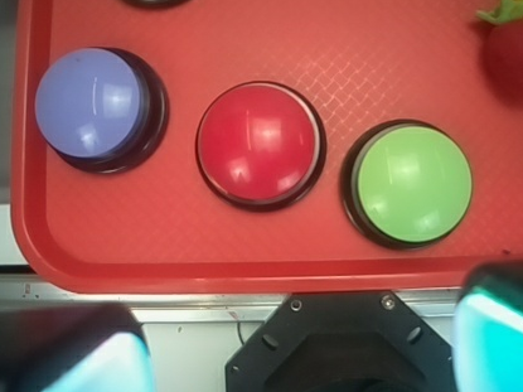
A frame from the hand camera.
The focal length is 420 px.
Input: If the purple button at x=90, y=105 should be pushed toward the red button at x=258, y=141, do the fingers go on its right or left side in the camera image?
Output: left
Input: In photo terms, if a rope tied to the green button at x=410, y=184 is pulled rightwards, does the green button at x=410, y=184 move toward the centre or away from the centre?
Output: away from the centre
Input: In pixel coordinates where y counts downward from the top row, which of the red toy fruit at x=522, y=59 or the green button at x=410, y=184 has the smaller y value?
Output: the red toy fruit
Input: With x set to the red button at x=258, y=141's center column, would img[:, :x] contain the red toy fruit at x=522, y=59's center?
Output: no
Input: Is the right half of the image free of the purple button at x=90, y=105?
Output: yes
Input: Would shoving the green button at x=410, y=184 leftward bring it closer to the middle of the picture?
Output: yes
